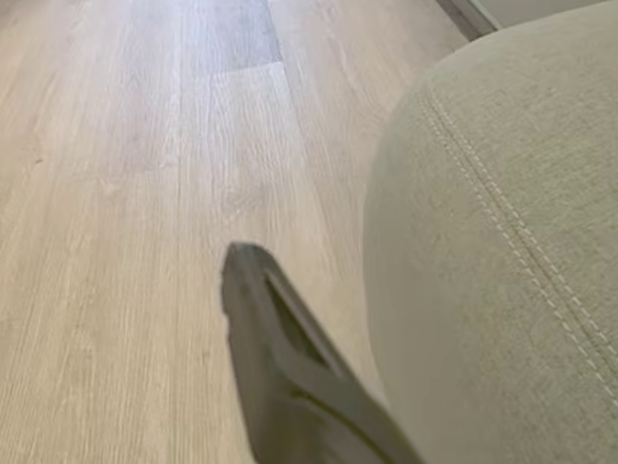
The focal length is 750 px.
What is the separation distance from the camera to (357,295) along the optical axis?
875mm

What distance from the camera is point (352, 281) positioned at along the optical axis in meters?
0.889

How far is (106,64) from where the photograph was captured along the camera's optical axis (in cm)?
148.4

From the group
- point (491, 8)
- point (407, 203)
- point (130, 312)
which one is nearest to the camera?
point (407, 203)

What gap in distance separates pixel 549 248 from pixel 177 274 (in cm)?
61.8

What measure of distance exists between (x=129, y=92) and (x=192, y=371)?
27.93 inches

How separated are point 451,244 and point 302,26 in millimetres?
1137

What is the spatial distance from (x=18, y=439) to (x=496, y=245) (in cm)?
55.5

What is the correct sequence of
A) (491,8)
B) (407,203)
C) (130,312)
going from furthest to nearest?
(491,8) → (130,312) → (407,203)

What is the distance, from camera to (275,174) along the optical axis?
3.555ft

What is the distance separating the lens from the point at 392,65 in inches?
51.05

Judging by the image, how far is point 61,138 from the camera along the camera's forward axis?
1254 millimetres

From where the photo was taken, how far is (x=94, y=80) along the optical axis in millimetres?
1431

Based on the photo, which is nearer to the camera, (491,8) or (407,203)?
(407,203)

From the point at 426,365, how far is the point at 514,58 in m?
0.204

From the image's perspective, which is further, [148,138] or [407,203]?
[148,138]

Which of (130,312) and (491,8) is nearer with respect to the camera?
(130,312)

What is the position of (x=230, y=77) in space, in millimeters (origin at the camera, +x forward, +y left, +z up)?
(1349, 132, 270)

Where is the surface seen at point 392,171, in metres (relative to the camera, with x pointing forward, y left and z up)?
(0.510, -0.049, 0.038)

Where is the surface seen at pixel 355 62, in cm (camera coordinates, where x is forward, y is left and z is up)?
(132.6, -7.6, 28.2)

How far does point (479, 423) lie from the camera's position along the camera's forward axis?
36.4 cm

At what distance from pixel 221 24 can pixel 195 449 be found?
40.65 inches

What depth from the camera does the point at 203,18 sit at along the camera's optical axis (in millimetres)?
1595
